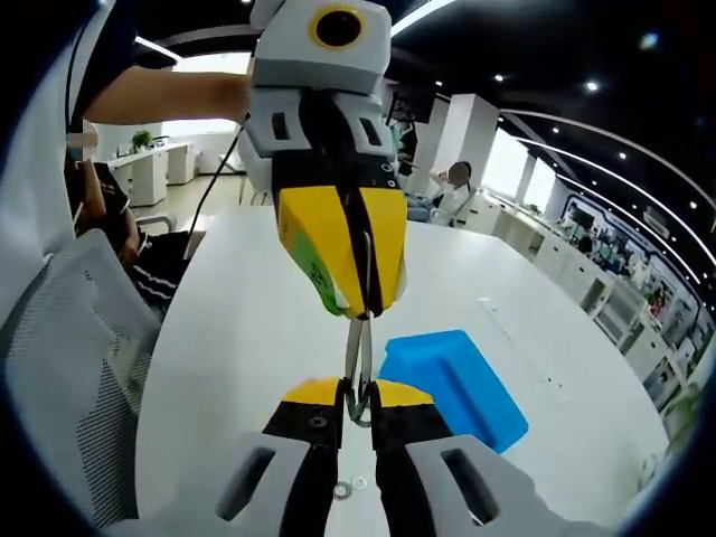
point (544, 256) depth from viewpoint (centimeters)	191.5
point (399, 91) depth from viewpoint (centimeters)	142.5
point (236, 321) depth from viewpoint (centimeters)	28.0
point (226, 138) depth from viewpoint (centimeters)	304.8
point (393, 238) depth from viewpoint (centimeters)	8.7
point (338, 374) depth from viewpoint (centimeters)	25.7
